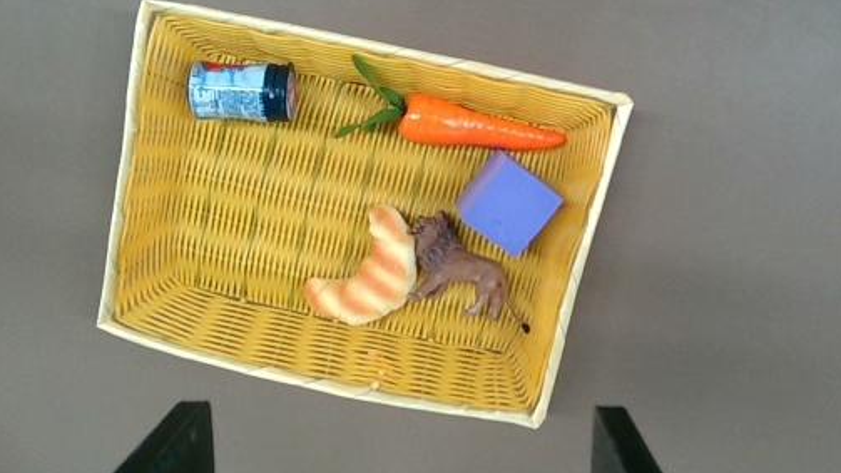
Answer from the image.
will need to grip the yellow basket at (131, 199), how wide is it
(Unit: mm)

Looks like 381mm.

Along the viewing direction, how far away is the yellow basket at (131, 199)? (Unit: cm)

53.2cm from the camera.

